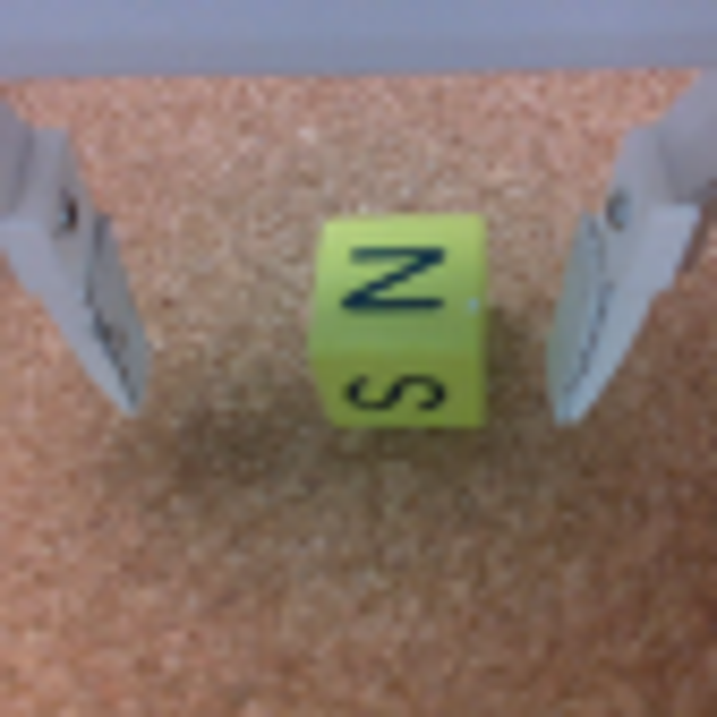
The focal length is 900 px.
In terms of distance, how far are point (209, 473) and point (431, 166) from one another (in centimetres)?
10.2

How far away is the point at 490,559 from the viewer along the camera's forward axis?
18.2 cm

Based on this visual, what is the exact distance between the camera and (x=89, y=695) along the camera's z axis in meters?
0.179

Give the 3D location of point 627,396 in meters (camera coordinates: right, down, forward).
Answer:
(0.057, 0.008, 0.198)

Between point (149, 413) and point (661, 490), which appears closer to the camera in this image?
point (661, 490)

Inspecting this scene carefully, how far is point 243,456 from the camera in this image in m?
0.202

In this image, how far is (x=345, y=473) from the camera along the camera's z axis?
19.7cm

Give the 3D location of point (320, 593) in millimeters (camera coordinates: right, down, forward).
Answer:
(-10, 48, 183)

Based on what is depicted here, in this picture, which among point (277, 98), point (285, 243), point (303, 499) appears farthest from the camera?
point (277, 98)

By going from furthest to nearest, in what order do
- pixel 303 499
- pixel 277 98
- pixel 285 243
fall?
pixel 277 98 > pixel 285 243 > pixel 303 499

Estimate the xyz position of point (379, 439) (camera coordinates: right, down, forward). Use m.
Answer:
(0.003, 0.018, 0.200)

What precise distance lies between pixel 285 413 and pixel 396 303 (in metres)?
0.045

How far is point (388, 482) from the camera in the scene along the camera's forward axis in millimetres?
195

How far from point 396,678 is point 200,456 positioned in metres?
0.066

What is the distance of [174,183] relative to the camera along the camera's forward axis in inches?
9.90

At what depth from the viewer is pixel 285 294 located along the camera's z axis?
0.226 metres

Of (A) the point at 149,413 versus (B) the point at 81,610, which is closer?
(B) the point at 81,610

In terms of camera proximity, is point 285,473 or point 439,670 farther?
point 285,473

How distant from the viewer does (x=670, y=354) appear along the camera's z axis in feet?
0.664

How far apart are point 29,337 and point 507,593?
0.135m

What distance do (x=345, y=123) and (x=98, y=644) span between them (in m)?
0.152

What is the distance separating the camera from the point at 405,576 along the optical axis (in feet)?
0.600

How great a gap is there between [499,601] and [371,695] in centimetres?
3.1
